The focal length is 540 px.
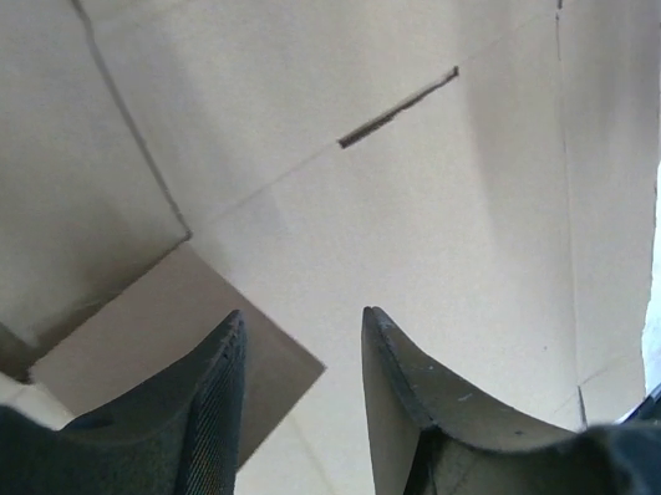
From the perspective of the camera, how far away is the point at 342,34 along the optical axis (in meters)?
0.168

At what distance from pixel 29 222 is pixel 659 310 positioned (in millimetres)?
431

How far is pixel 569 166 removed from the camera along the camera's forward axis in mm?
276

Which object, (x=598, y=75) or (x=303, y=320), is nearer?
(x=303, y=320)

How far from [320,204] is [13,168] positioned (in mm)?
94

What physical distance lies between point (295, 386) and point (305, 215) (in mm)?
68

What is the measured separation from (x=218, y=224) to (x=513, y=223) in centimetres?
16.4

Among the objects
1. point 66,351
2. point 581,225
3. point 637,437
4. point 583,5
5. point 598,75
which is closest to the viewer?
point 637,437

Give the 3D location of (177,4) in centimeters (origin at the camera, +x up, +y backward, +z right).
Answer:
(6.1, -13.4, -3.9)

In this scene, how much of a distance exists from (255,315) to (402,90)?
0.326 feet

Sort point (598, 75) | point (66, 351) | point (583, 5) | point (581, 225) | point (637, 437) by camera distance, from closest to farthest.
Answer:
point (637, 437), point (66, 351), point (583, 5), point (598, 75), point (581, 225)

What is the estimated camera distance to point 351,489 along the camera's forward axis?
268 mm

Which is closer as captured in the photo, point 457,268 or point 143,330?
point 143,330

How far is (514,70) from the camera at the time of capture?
0.222 meters

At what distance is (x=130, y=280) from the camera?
0.492 ft

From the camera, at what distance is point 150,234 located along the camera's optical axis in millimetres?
148

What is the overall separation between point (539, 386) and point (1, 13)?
0.338 m

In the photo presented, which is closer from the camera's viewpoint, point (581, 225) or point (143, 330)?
point (143, 330)

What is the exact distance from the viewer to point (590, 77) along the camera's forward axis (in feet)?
0.845

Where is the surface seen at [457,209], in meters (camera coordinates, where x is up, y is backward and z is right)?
(0.016, -0.237, 0.055)

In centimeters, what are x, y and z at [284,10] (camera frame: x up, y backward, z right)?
(6.8, -15.3, -1.3)

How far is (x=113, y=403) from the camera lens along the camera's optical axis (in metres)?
0.082

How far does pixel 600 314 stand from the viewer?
35.8 cm
